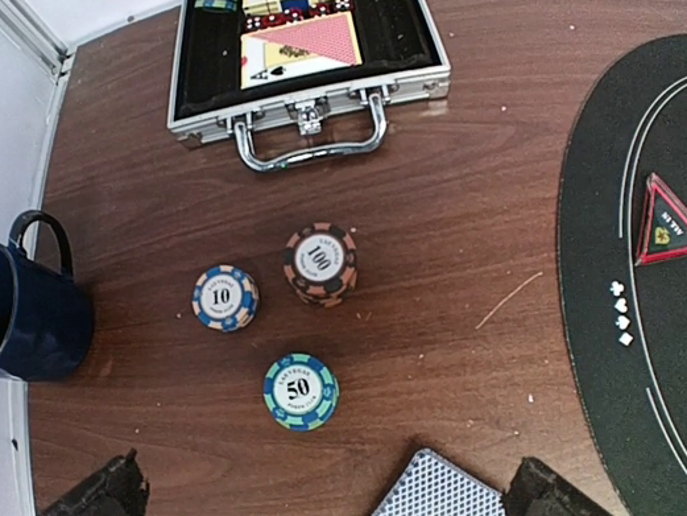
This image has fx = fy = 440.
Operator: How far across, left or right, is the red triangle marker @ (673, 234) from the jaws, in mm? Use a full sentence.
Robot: The side offset from the fingertips to the red triangle marker @ (673, 234) works out to 234 mm right.
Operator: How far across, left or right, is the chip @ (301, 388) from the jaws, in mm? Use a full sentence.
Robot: The side offset from the fingertips to the chip @ (301, 388) works out to 13 mm left.
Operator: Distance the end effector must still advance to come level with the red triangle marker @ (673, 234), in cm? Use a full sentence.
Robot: Along the tool axis, the red triangle marker @ (673, 234) sits beyond the tool tip by 15.9 cm.
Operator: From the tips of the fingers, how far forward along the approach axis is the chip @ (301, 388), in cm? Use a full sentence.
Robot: The axial distance from the jaws to the chip @ (301, 388) is 12.6 cm.
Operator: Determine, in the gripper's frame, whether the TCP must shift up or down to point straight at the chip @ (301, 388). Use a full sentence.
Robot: For pointing at the chip @ (301, 388), the required vertical shift in the end effector's frame is down.
